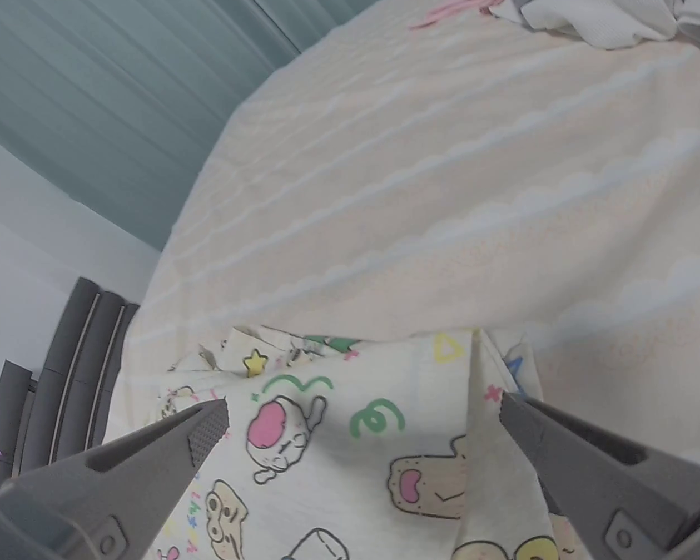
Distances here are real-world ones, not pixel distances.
Input: Estimate the distance that separates the spot at <497, 65> and the spot at <251, 87>. A rough figure will do.
Output: The direct distance between the spot at <497, 65> and the spot at <251, 87> works out to 1329 millimetres.
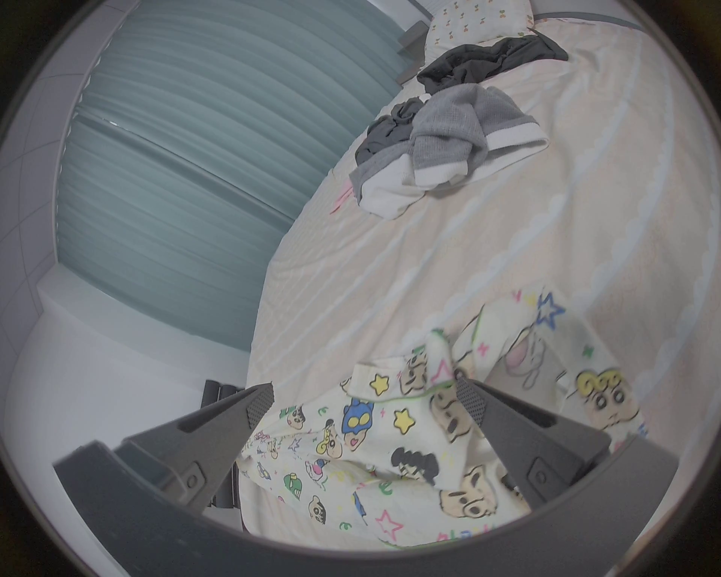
Input: Estimate the distance that separates the spot at <359, 156> and the spot at <355, 453>. A rough figure will do.
Output: The direct distance between the spot at <359, 156> and the spot at <355, 453> works out to 578 millimetres.
